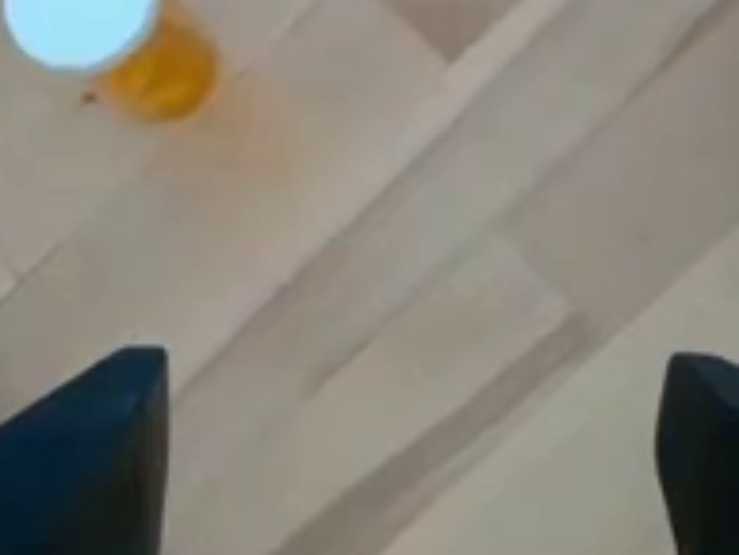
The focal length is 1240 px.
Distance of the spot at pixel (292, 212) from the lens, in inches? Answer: 15.2 in
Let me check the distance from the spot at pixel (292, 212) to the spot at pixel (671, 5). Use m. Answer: 0.131 m
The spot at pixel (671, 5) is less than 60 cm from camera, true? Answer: Yes
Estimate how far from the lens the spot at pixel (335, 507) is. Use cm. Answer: 37.0 cm
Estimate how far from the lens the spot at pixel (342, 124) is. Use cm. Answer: 38.7 cm
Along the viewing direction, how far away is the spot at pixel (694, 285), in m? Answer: 0.359 m
